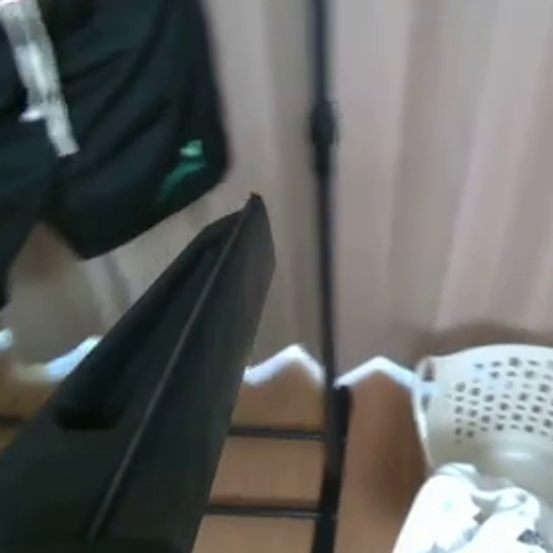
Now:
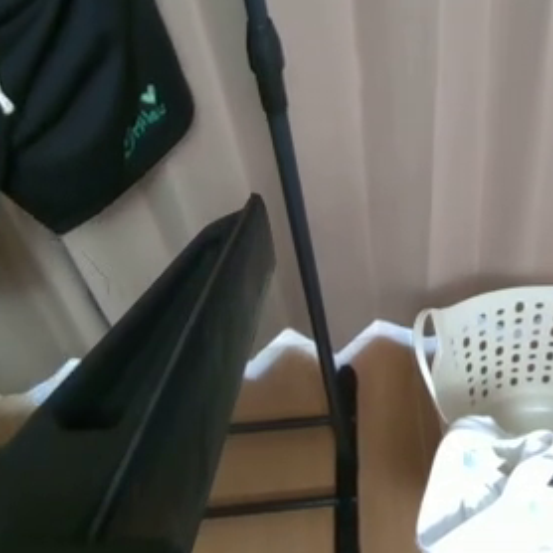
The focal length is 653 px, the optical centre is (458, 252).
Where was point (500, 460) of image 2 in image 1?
[476, 509]
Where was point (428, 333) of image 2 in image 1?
[427, 378]
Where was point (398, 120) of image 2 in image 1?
[430, 176]
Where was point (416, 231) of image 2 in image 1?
[430, 275]
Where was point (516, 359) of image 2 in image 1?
[504, 407]
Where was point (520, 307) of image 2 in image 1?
[514, 362]
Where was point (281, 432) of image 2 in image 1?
[275, 442]
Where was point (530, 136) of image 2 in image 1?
[549, 207]
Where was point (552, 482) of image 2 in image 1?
[520, 537]
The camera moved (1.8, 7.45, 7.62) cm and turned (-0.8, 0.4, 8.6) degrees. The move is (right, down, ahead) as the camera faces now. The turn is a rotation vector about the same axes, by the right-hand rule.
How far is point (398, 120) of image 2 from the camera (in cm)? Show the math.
In image 1: (430, 176)
Lens distortion: small
Corrected for the turn = (430, 176) rotated by (0.8, -0.4, -8.6) degrees = (414, 172)
Disparity in y = 172 - 120 = 52 px
Pixels from centre = 172 - 252 = -80 px
Depth = (focal length × move down - pixels from centre × move ahead) / disparity = (653 × 7.45 - (-80) × 7.62) / 52 = (4864.85 - (-609.6)) / 52 = 5474.45 / 52 = 105.3 cm
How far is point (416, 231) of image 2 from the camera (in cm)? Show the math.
In image 1: (430, 275)
Lens distortion: small
Corrected for the turn = (430, 275) rotated by (0.8, -0.4, -8.6) degrees = (429, 270)
Disparity in y = 270 - 231 = 39 px
Pixels from centre = 270 - 252 = 18 px
Depth = (focal length × move down - pixels from centre × move ahead) / disparity = (653 × 7.45 - 18 × 7.62) / 39 = (4864.85 - 137.16) / 39 = 4727.69 / 39 = 121.2 cm
